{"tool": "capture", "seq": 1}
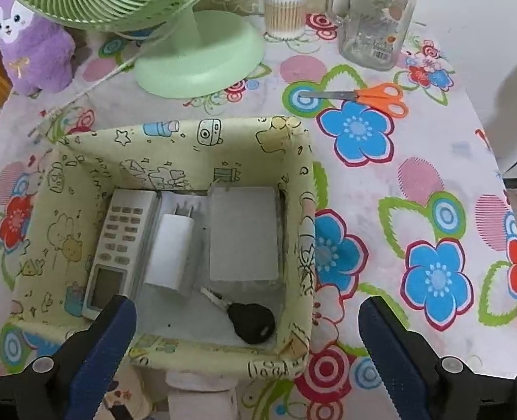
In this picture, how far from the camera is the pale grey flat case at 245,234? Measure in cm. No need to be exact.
23 centimeters

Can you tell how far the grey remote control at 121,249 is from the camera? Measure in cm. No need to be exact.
24 centimeters

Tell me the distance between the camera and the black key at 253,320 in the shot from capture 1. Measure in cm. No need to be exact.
23 centimeters

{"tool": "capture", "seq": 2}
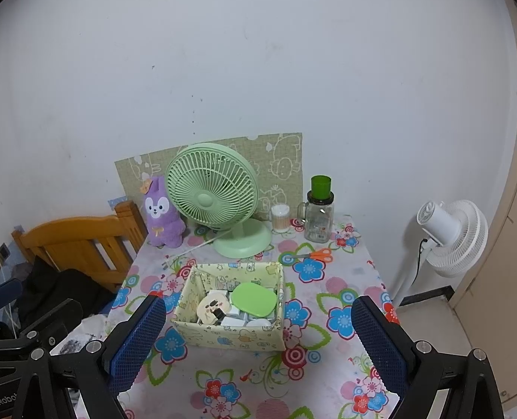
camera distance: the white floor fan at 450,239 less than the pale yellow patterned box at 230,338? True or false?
false

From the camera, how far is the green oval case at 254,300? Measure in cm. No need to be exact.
43 centimeters

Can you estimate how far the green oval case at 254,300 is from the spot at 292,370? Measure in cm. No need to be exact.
16 centimeters

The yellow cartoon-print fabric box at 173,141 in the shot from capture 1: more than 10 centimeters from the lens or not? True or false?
true

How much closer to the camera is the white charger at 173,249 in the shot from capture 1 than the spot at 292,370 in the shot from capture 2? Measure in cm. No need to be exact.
12 centimeters

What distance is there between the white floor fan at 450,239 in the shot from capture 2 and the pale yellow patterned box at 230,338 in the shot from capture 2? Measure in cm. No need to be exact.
73 centimeters

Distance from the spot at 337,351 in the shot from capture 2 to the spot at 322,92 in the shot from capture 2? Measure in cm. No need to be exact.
62 centimeters

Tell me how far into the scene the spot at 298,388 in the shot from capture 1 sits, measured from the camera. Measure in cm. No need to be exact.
22 centimeters

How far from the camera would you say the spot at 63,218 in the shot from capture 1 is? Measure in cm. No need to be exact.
21 centimeters

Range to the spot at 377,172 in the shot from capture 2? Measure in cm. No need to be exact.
68 centimeters

